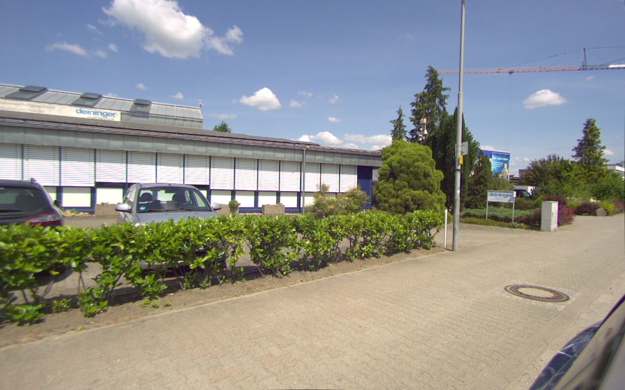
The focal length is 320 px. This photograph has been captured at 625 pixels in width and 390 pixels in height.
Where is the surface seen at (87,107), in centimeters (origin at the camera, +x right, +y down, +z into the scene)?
(-1319, -481, 1927)

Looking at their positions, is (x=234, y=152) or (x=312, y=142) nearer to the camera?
(x=234, y=152)

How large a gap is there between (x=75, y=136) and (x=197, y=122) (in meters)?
9.86

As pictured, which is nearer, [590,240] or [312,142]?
[590,240]

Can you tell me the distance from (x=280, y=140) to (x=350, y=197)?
4694mm

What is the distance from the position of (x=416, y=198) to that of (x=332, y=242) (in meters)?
7.17

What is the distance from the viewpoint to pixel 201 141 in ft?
46.7

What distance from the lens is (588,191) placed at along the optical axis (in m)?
27.4

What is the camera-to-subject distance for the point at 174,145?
13809 millimetres

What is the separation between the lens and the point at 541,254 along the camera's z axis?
290 inches

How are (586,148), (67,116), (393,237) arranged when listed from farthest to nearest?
(586,148)
(67,116)
(393,237)

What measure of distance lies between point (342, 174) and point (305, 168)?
7.54ft

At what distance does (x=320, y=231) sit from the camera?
5.62 meters

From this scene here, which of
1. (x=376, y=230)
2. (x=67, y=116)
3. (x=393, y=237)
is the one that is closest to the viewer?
(x=376, y=230)

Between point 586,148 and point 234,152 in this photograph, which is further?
point 586,148

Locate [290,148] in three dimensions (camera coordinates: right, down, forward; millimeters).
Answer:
(-879, -2045, 15925)

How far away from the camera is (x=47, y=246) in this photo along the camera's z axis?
133 inches

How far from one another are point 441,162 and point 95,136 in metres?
16.0

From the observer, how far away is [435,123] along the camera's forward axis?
17983mm

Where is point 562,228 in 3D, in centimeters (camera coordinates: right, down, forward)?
(986, 140, 1254)

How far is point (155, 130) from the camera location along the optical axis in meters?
13.7

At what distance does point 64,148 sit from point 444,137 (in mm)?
18312

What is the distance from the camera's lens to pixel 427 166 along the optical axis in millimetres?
14231
